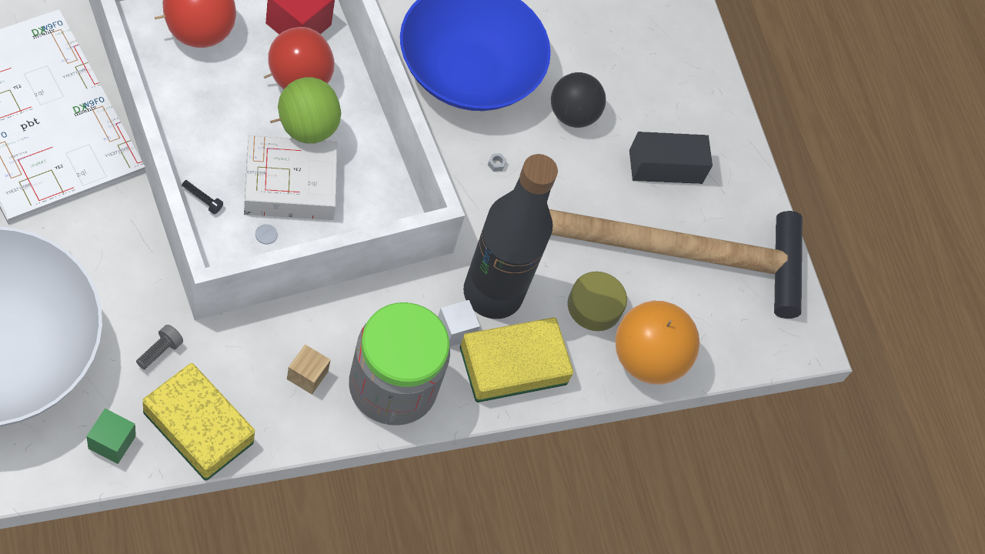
**Find the depth of point <387, 332>. No need to be exact. Use a full sentence.**
By my estimate, point <387, 332> is 5 ft from the camera.

**closer to camera: the sponge located at <515, 359> or point <641, 47>? Use a full sentence.**
When the sponge located at <515, 359> and point <641, 47> are compared by distance to the camera, the closer is the sponge located at <515, 359>.

**the depth at the bowl located at <475, 51>? No need to be exact. Use a full sentence.**
The bowl located at <475, 51> lies at roughly 6 ft from the camera.

